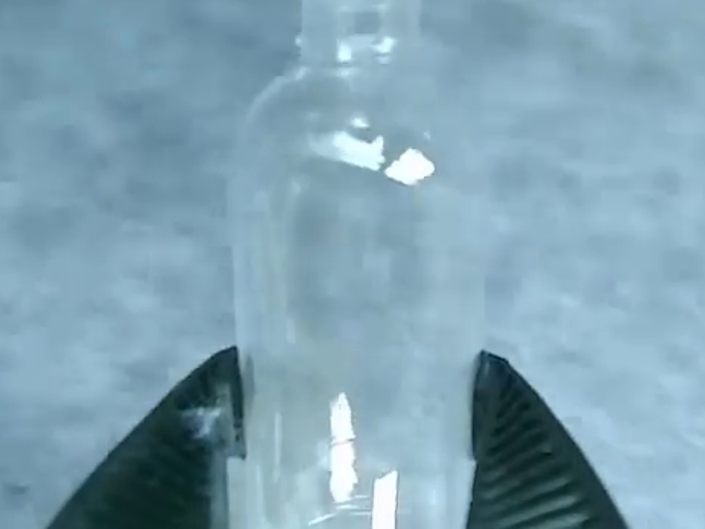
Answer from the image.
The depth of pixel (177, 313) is 15.9 cm.
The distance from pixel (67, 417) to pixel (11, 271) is 3.9 cm.
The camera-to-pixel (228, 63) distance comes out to 13.7 cm.
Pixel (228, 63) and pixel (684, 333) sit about 11.9 cm from each other.
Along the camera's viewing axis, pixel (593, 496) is 8.9 cm out.
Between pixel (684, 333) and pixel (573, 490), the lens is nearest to pixel (573, 490).
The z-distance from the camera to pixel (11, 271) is 15.5 cm.
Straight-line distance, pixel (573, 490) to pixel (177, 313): 9.9 cm.
